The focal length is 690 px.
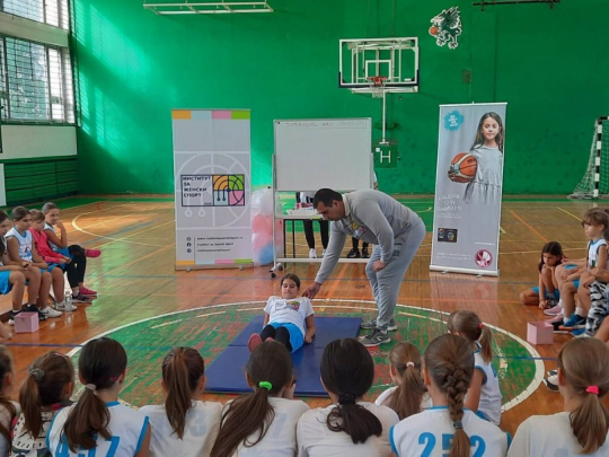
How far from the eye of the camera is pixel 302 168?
8.81 metres

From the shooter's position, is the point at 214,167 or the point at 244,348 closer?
the point at 244,348

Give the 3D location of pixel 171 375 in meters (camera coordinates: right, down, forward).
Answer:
(-0.53, 0.58, 2.75)

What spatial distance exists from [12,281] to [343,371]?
15.1 feet

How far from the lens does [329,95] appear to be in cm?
1753

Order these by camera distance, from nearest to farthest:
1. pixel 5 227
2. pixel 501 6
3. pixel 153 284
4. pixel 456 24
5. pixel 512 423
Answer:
pixel 512 423 < pixel 5 227 < pixel 153 284 < pixel 456 24 < pixel 501 6

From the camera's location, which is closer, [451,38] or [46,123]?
[451,38]

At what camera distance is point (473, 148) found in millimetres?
7930

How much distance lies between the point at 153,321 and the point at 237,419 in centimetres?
397

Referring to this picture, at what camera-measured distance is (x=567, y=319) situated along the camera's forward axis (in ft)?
19.5

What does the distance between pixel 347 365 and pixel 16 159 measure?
15108 mm

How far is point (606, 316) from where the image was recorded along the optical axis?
17.4 ft

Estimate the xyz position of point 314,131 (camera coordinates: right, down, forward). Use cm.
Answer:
(12, -122, 873)

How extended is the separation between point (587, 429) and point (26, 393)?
81.7 inches

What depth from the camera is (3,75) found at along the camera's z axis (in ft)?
51.6

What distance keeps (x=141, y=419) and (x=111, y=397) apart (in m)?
0.18

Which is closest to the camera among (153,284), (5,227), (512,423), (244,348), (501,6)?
(512,423)

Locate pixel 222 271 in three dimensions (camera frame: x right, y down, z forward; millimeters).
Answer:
(-1029, 540, 8727)

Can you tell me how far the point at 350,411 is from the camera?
2555 millimetres

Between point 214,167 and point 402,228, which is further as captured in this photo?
point 214,167

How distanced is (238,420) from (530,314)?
15.0ft

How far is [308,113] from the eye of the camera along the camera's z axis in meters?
17.7

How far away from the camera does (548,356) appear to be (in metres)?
5.25
